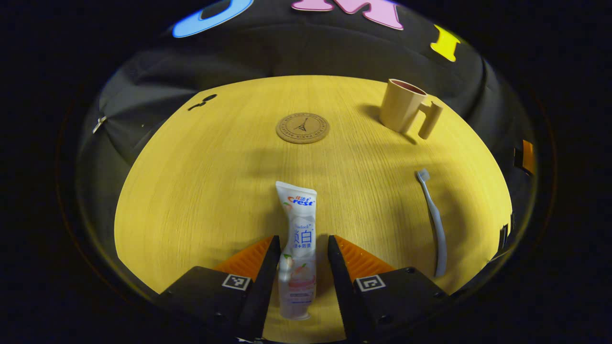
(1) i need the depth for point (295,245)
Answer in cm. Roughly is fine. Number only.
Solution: 12
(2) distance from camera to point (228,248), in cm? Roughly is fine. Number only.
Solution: 13
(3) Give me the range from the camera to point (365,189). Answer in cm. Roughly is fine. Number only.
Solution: 17
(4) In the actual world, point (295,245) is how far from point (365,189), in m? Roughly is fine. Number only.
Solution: 0.11
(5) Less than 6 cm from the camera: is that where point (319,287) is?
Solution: no
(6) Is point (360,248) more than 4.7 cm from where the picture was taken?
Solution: yes
